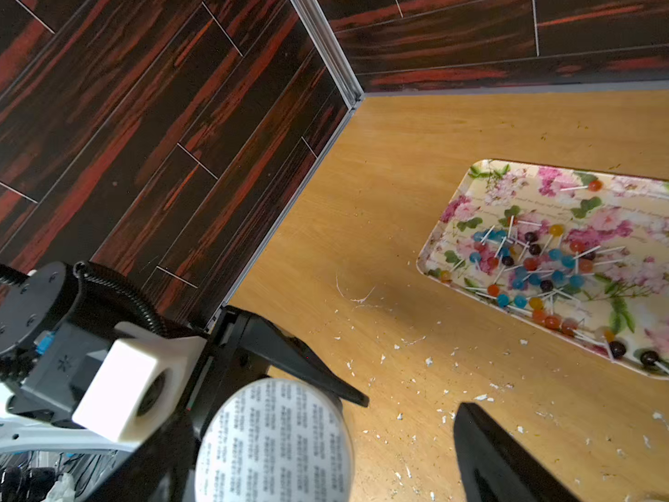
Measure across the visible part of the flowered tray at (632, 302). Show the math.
True span ≈ 20.9 cm
Opposite edges: (548, 330), (611, 174)
Apparent span = √((611 − 548)² + (330 − 174)²) = 168 px
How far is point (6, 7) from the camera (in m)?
0.445
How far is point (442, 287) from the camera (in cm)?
46.3
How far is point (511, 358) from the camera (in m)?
0.375
